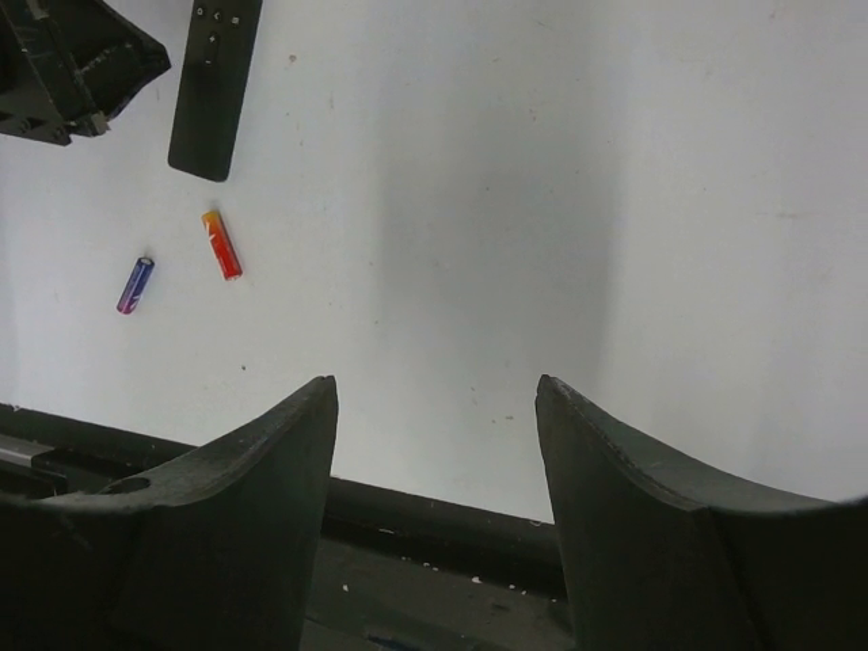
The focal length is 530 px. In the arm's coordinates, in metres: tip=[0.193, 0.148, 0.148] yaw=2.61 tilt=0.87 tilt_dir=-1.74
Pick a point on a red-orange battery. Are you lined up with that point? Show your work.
Red-orange battery: pixel (221, 244)
Spot straight below the gripper: (540, 338)
Gap right in the image ~ -0.193 m
Gap up in the image ~ 0.052 m
Image right, in the arm's axes = (cos(yaw), sin(yaw)) = (cos(2.61), sin(2.61)) = (-0.862, 0.507)
Image up, in the arm's axes = (-sin(yaw), cos(yaw)) = (-0.507, -0.862)
Move = gap right * image right + gap up * image up = -0.193 * (-0.862, 0.507) + 0.052 * (-0.507, -0.862) = (0.140, -0.143) m
New position = tip + move = (0.193, 0.148) + (0.140, -0.143) = (0.333, 0.005) m
Distance to move = sqrt(0.140**2 + (-0.143)**2) = 0.200 m
Lined up (within 0.02 m)? 0.200 >= 0.02, so no
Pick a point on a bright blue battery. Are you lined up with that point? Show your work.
Bright blue battery: pixel (143, 267)
Spot straight below the gripper: (540, 338)
Gap right in the image ~ -0.262 m
Gap up in the image ~ 0.040 m
Image right, in the arm's axes = (cos(yaw), sin(yaw)) = (cos(2.61), sin(2.61)) = (-0.862, 0.507)
Image up, in the arm's axes = (-sin(yaw), cos(yaw)) = (-0.507, -0.862)
Move = gap right * image right + gap up * image up = -0.262 * (-0.862, 0.507) + 0.040 * (-0.507, -0.862) = (0.206, -0.167) m
New position = tip + move = (0.193, 0.148) + (0.206, -0.167) = (0.399, -0.019) m
Distance to move = sqrt(0.206**2 + (-0.167)**2) = 0.265 m
Lined up (within 0.02 m)? 0.265 >= 0.02, so no
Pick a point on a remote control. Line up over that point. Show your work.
Remote control: pixel (221, 40)
Spot straight below the gripper: (540, 338)
Gap right in the image ~ -0.180 m
Gap up in the image ~ 0.168 m
Image right, in the arm's axes = (cos(yaw), sin(yaw)) = (cos(2.61), sin(2.61)) = (-0.862, 0.507)
Image up, in the arm's axes = (-sin(yaw), cos(yaw)) = (-0.507, -0.862)
Move = gap right * image right + gap up * image up = -0.180 * (-0.862, 0.507) + 0.168 * (-0.507, -0.862) = (0.070, -0.236) m
New position = tip + move = (0.193, 0.148) + (0.070, -0.236) = (0.263, -0.088) m
Distance to move = sqrt(0.070**2 + (-0.236)**2) = 0.246 m
Lined up already (within 0.02 m)? 0.246 >= 0.02, so no
